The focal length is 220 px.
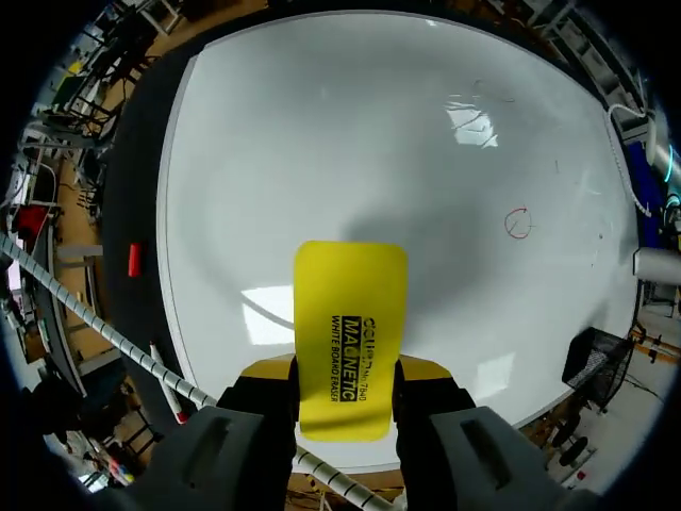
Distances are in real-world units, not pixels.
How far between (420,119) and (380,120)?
0.121ft

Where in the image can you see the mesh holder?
[591, 363]

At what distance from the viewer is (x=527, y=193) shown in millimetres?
162

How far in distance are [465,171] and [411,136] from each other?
55 mm

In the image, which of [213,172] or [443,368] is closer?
[443,368]

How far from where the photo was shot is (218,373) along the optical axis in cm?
17.4

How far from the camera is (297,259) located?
0.088 metres

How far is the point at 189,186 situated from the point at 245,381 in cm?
18.8

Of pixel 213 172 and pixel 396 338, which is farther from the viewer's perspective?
pixel 213 172

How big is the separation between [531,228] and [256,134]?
0.273 m

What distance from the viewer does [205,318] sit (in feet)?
0.564

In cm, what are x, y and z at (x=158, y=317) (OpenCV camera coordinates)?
(-21.1, 6.4, 17.9)

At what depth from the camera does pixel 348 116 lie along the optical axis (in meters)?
0.163

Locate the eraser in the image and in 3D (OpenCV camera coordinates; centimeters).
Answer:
(349, 329), at (0.1, 2.8, 8.8)

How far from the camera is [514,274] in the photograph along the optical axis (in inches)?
6.51

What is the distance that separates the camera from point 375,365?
0.290 ft

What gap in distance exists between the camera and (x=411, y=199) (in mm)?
165

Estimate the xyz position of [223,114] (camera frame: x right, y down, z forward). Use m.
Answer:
(-0.122, -0.146, 0.164)
